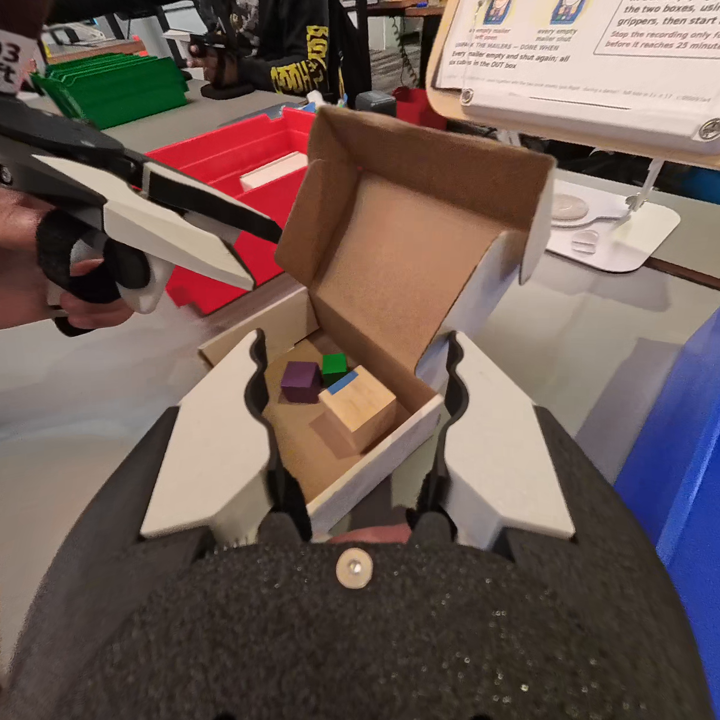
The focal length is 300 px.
The surface at (603, 388) lies at roughly 23.8 centimeters from the camera.
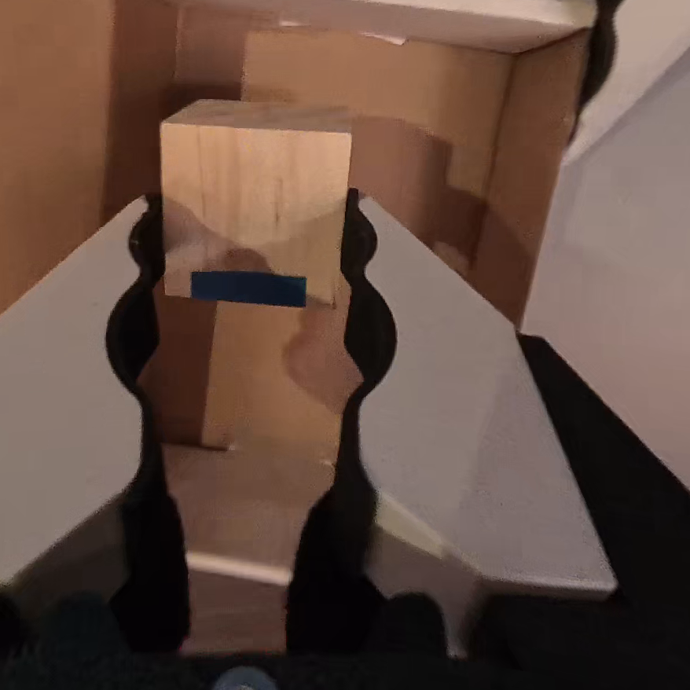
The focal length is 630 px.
The surface at (9, 27) lies at roughly 12.1 centimeters from the camera.
